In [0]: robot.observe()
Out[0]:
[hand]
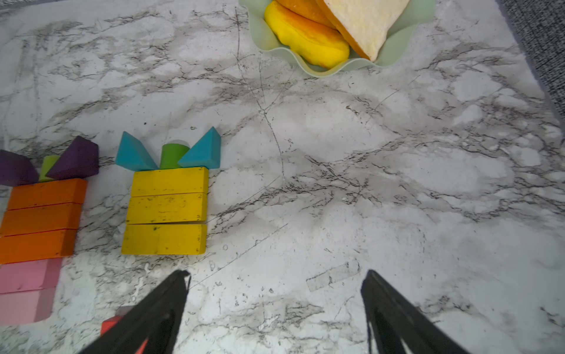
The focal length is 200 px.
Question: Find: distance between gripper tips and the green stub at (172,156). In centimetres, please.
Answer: Approx. 21.2 cm.

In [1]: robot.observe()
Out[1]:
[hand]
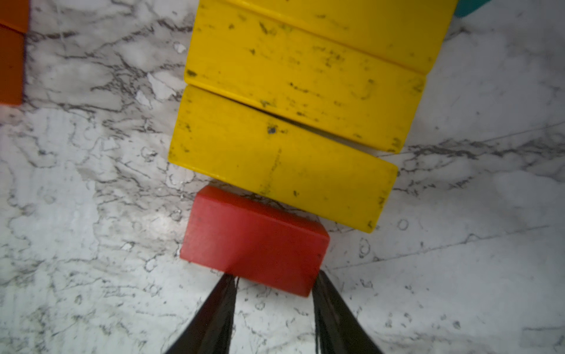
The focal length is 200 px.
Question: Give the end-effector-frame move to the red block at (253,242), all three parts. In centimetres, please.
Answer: Left by 1.0 cm / up by 2.4 cm / forward by 0.2 cm.

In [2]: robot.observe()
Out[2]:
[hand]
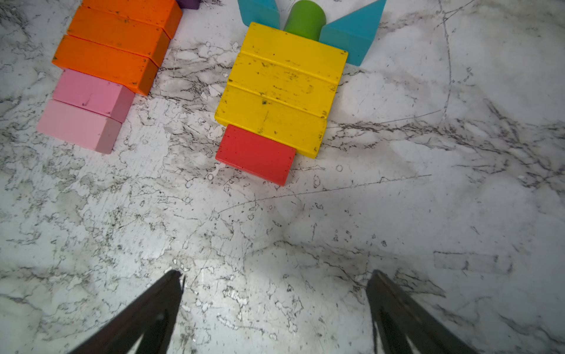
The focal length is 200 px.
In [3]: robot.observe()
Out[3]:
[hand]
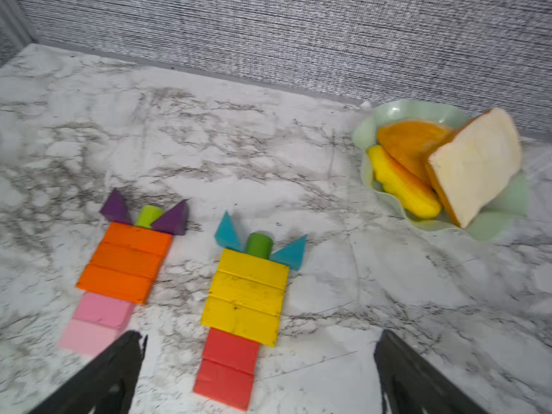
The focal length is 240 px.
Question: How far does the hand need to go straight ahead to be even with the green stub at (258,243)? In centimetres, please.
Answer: Approx. 21.6 cm.

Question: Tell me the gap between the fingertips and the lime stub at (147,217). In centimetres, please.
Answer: Approx. 30.8 cm.

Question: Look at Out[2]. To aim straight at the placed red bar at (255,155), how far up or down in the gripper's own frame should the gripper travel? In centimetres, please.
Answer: Up by 2.8 cm.

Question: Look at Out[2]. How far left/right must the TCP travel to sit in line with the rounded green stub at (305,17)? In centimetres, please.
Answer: Right by 2.4 cm.

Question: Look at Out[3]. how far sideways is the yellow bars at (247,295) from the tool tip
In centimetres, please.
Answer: Left by 1.9 cm.

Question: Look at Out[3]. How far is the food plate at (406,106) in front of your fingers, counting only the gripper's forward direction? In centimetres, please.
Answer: Approx. 36.5 cm.

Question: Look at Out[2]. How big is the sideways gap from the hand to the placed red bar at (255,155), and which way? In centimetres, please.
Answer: Left by 1.8 cm.

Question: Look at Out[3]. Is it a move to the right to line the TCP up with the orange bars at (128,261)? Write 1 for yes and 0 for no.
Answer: 0

